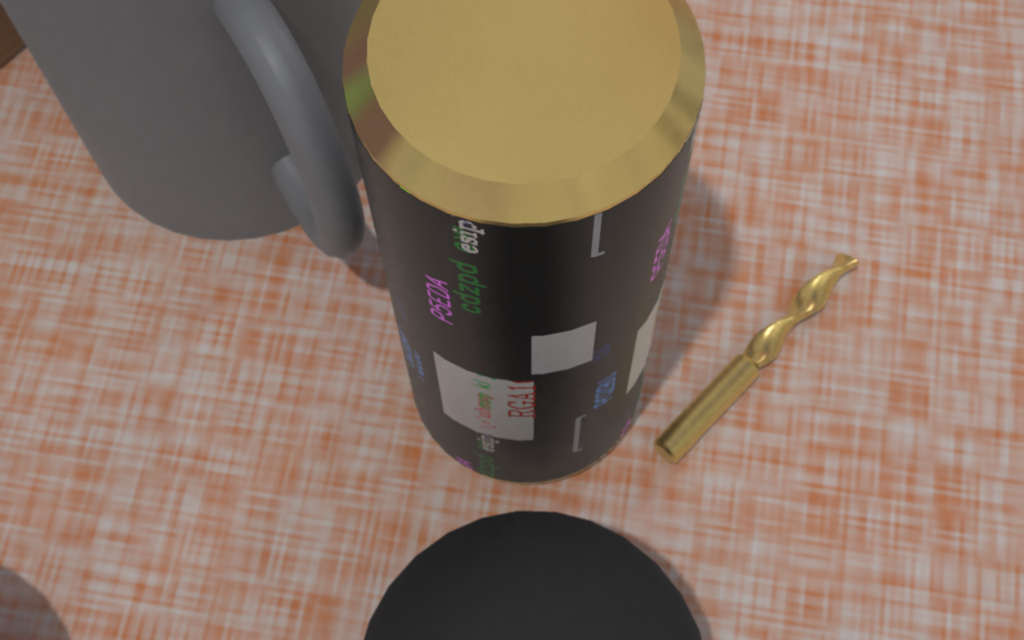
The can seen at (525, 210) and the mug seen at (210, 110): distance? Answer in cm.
11.7 centimetres

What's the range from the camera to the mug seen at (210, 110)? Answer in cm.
27.9 centimetres

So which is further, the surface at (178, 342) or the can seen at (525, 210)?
the surface at (178, 342)

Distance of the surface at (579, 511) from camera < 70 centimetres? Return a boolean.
true

